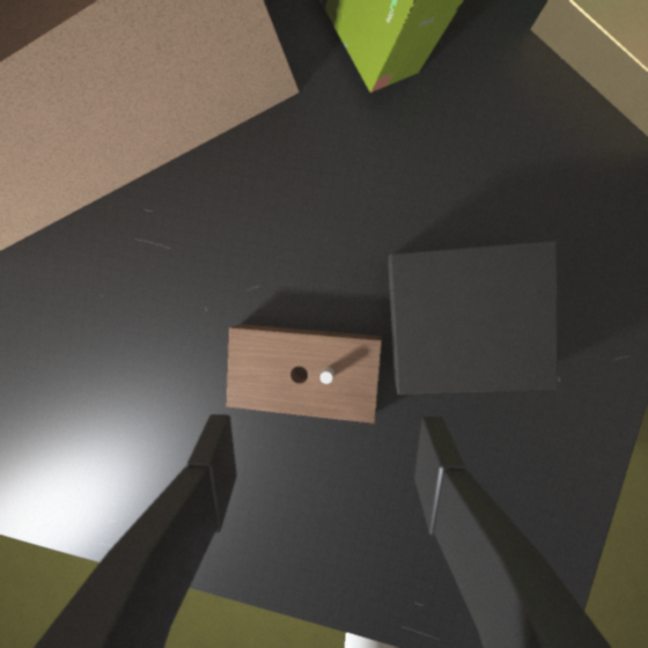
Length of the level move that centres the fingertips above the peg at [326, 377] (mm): 19
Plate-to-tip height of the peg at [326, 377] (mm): 14
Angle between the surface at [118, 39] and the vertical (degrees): 0
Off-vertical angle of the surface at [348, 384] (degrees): 90
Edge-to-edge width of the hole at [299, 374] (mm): 13
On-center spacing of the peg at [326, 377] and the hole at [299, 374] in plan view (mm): 22
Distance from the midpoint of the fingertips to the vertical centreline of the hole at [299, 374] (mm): 40
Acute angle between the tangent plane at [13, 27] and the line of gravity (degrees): 90
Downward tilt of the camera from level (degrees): 80
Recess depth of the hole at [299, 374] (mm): 16
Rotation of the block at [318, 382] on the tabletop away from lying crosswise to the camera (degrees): 4
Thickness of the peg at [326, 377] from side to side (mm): 8
